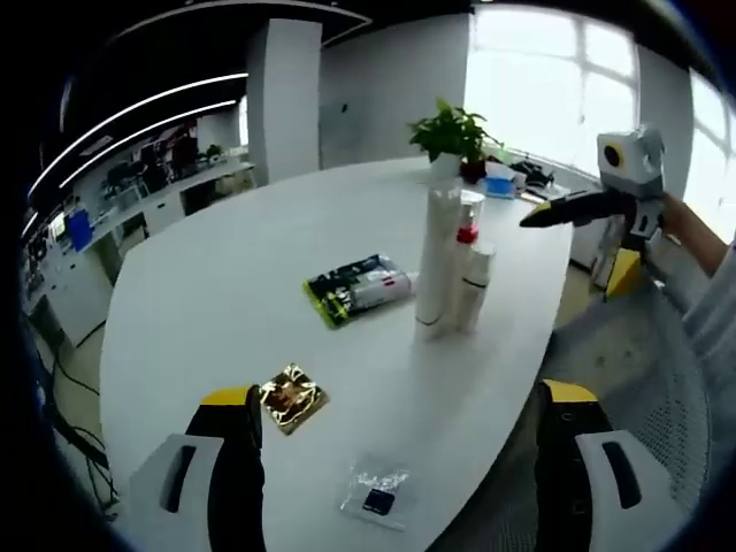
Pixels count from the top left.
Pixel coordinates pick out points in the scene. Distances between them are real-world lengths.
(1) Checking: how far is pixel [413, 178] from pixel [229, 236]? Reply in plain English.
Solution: The vector from pixel [413, 178] to pixel [229, 236] has a length of 77.1 centimetres.
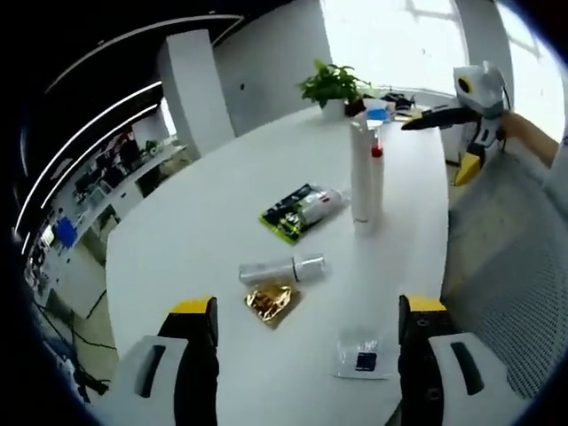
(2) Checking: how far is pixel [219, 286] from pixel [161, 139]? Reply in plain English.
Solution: The vector from pixel [219, 286] to pixel [161, 139] has a length of 529.9 centimetres.
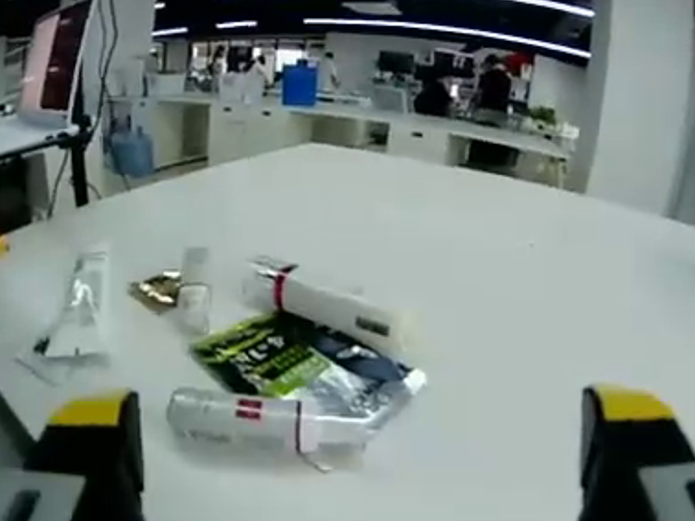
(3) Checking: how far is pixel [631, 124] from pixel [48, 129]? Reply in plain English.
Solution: The vector from pixel [631, 124] to pixel [48, 129] has a length of 290.9 centimetres.
